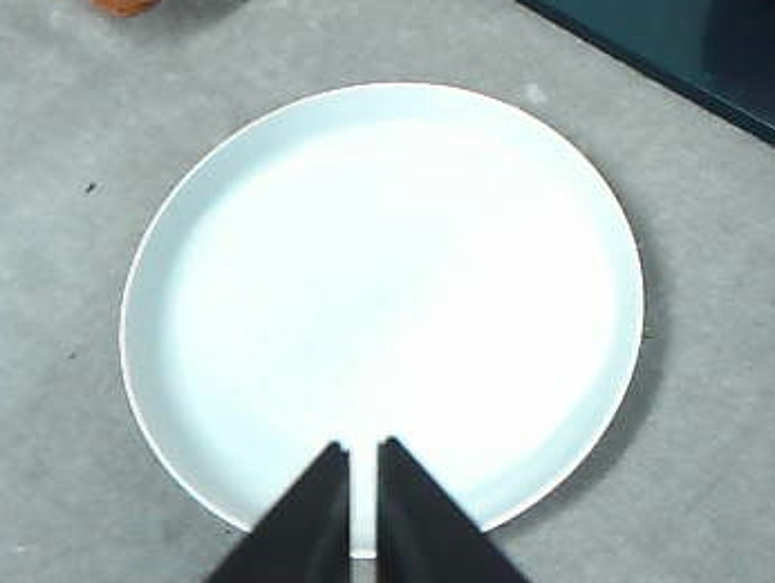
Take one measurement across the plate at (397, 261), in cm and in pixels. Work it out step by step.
Real span: about 18.3 cm
Edge pixels: (123, 374), (636, 258)
Span in the image = sqrt((636 - 123)^2 + (374 - 258)^2) = 526 px
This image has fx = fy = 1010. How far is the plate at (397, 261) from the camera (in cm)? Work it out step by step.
Depth = focal length * real span / span in the image = 1010 * 18.3 / 526 = 35.1 cm
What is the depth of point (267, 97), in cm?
43.3
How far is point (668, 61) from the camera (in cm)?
39.8
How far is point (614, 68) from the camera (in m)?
0.411
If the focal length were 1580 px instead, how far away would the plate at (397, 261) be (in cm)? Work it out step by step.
Depth = focal length * real span / span in the image = 1580 * 18.3 / 526 = 55.0 cm
